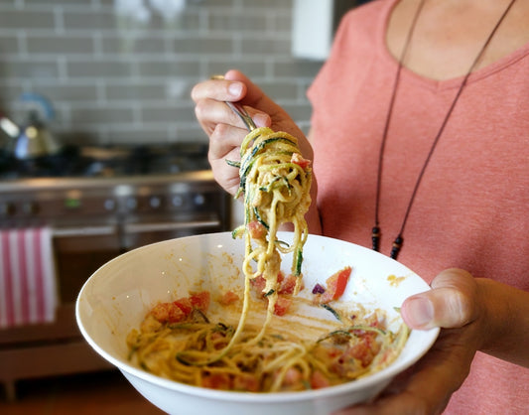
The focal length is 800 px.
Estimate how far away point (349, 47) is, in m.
0.65
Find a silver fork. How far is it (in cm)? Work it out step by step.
Pixel: (238, 109)
Edges: (214, 74), (253, 129)
Apparent size = √((253 − 214)² + (129 − 74)²) = 67 px
Real size ≈ 4.3 cm
Distance from the camera = focal length × real size ÷ apparent size = 800 × 4.3 ÷ 67 = 51.3 cm
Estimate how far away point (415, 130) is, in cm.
57.6
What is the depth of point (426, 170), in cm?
55.6
